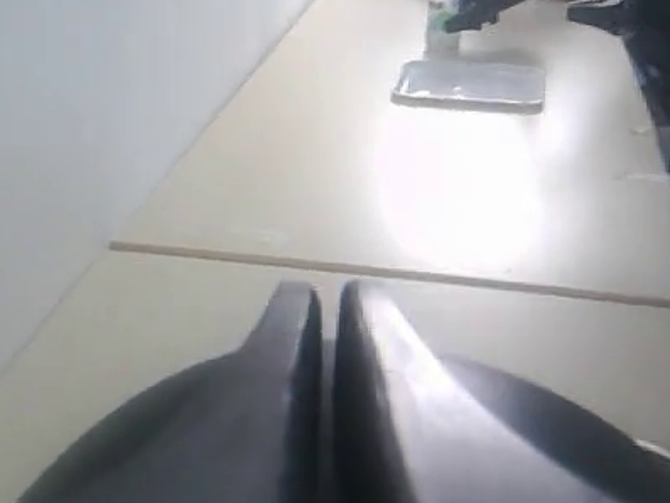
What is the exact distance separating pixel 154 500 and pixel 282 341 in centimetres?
3.5

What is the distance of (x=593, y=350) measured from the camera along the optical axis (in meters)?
0.721

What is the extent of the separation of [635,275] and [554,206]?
13.9cm

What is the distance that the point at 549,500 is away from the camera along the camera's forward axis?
2.61 inches

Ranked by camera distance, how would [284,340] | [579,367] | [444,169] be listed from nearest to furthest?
[284,340]
[579,367]
[444,169]

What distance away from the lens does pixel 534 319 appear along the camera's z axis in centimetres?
75.6

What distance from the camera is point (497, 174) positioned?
0.982 meters

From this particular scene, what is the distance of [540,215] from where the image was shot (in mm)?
901

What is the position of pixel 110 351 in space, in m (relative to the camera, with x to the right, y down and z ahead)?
(-0.197, 0.087, 0.744)

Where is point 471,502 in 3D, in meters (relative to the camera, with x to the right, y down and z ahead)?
(0.010, 0.019, 0.065)

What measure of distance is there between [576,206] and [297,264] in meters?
0.316

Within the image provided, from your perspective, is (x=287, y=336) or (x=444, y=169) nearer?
(x=287, y=336)

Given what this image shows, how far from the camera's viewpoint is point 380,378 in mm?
90

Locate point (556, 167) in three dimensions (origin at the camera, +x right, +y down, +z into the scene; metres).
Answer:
(0.263, -0.100, 0.989)

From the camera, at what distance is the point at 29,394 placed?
0.712m

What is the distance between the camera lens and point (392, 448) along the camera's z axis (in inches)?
2.99

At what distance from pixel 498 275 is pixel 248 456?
0.756 metres

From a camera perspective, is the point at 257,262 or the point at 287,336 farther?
the point at 257,262

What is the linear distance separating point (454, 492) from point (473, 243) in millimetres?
801

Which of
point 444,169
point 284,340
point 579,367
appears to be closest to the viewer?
point 284,340

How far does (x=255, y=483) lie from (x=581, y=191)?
3.028ft

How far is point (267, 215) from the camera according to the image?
923 mm
